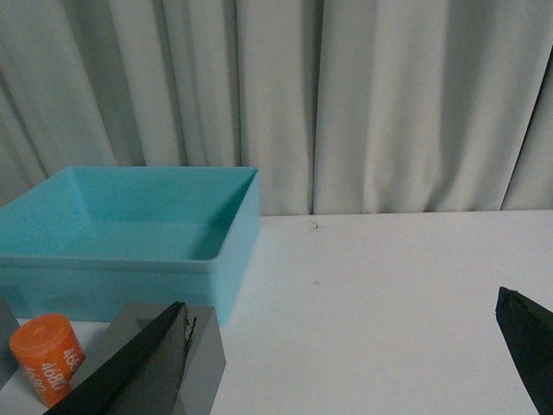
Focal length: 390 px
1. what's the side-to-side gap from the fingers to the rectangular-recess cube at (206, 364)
left 3.4 in
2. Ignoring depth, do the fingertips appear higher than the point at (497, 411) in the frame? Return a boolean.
true
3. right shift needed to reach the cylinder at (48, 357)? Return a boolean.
false
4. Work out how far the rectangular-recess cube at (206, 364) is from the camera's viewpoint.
around 13.2 in
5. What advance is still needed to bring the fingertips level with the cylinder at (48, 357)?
around 5.7 in
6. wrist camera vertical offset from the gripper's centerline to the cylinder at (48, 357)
down 7.6 in
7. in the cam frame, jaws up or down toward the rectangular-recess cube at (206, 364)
down
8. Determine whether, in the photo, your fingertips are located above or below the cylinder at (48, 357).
above
